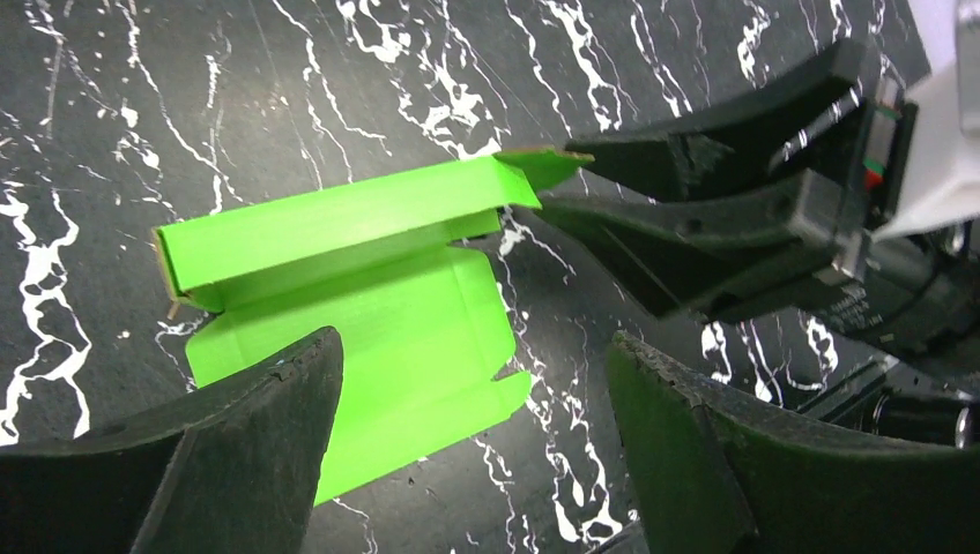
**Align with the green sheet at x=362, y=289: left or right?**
Easy: left.

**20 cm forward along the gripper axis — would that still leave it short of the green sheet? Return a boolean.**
false

